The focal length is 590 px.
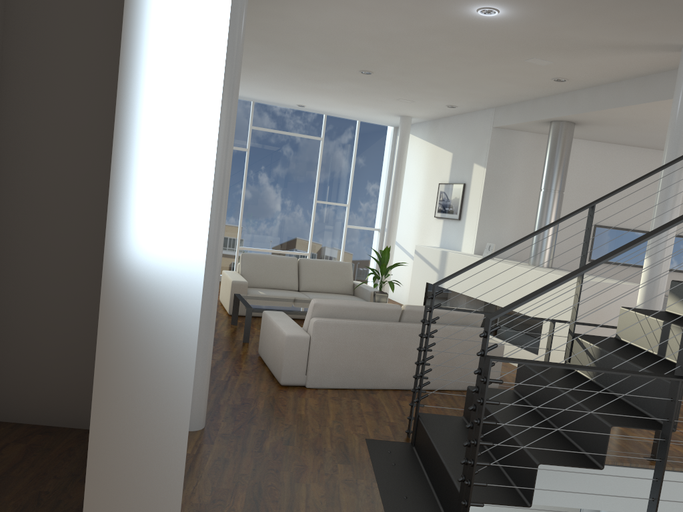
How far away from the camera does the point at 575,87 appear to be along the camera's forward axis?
4.96m

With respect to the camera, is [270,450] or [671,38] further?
[671,38]

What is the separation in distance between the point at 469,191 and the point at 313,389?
11.9 feet

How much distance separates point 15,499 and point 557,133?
16.6ft

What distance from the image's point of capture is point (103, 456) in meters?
0.83

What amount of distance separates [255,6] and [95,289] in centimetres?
228

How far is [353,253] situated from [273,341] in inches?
186

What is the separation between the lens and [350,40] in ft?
14.5

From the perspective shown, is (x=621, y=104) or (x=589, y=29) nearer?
(x=589, y=29)

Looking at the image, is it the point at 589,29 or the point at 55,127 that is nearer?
the point at 55,127

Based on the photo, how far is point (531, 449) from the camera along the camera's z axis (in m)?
2.26

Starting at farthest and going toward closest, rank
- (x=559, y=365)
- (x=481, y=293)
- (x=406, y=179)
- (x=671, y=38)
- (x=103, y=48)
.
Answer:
1. (x=406, y=179)
2. (x=481, y=293)
3. (x=671, y=38)
4. (x=103, y=48)
5. (x=559, y=365)

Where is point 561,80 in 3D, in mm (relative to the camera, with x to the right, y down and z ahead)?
(1780, -1549, 4790)

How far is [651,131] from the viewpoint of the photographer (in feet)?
17.8

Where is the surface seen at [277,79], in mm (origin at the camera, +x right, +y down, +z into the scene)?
(-664, -2001, 6165)

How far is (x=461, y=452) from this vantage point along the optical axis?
258cm

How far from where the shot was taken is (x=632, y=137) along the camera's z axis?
5.80 metres

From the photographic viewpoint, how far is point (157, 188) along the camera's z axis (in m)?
0.80

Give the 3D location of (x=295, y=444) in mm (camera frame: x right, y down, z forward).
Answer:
(-224, 836, 2858)

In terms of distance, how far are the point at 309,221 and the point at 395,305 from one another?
4.49 metres

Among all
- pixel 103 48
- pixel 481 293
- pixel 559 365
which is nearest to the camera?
pixel 559 365

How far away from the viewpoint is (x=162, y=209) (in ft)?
2.65

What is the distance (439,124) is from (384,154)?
1.34 meters
